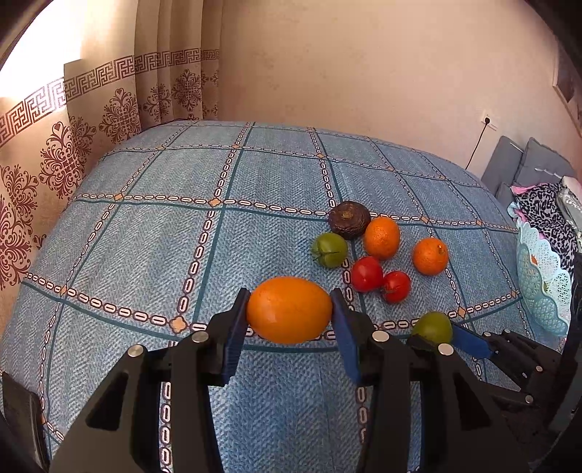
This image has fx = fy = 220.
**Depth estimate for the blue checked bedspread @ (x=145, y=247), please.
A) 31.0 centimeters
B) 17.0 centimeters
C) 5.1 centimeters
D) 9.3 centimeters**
B)

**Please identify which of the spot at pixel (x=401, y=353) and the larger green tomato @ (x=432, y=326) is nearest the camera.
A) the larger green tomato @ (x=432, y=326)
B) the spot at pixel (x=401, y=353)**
B)

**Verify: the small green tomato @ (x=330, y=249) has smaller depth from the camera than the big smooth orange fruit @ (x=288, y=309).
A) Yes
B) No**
B)

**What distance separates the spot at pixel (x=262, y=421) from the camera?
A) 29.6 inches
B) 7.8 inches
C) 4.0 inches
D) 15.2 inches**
C)

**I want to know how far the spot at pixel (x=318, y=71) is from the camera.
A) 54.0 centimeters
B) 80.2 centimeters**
B)

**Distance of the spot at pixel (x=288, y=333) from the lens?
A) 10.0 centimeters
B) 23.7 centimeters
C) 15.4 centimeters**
A)

